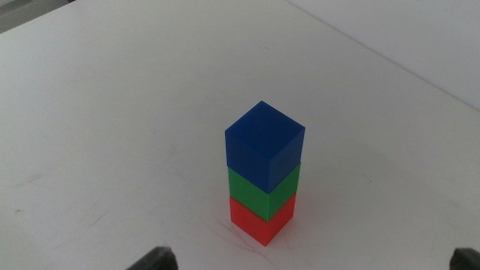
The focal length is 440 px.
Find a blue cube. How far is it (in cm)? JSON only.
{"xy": [264, 135], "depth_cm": 36.6}
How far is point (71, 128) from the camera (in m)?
0.55
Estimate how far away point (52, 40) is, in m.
0.64
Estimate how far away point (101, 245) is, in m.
0.46
